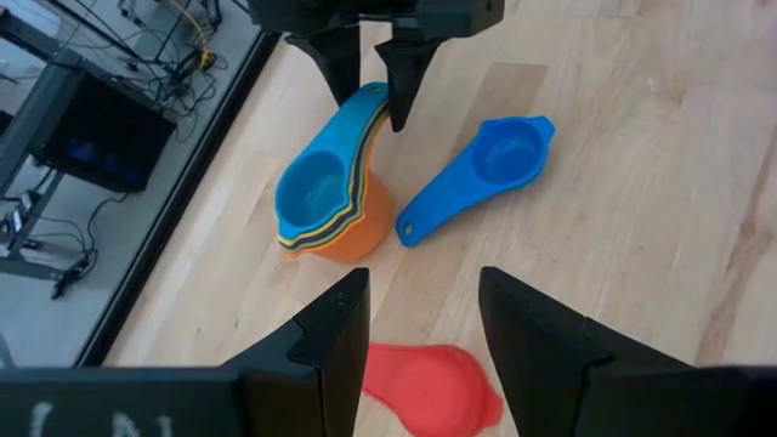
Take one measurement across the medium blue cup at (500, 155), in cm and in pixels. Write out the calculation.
True size ≈ 11.8 cm
Endpoints: (405, 206), (554, 127)
Apparent size = √((554 - 405)² + (206 - 127)²) = 169 px
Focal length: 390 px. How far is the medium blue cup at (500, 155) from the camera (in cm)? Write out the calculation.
Depth = focal length · true size / apparent size = 390 · 11.8 / 169 = 27.2 cm
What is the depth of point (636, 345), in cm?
6.4
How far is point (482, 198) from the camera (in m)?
0.267
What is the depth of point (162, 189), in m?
2.158
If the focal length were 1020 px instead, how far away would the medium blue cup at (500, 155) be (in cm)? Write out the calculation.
Depth = focal length · true size / apparent size = 1020 · 11.8 / 169 = 71.2 cm
